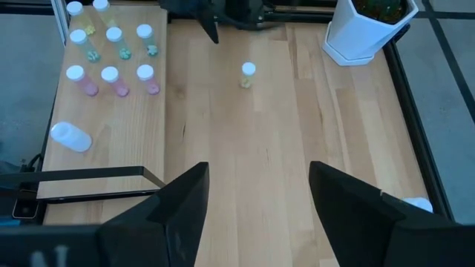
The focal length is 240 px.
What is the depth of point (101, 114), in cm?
43.1
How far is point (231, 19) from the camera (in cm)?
57.6
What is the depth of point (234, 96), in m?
0.52
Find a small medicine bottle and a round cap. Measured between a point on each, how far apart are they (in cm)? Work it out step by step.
Small medicine bottle: at (76, 75), depth ≈ 38.8 cm
Round cap: at (109, 73), depth ≈ 39.2 cm
Gap in the image plane ≈ 5.2 cm
Depth gap = 39.2 − 38.8 = 0.4 cm
Distance = √(gap in the image plane² + depth gap²) = √(5.2² + 0.4²) = 5.2 cm
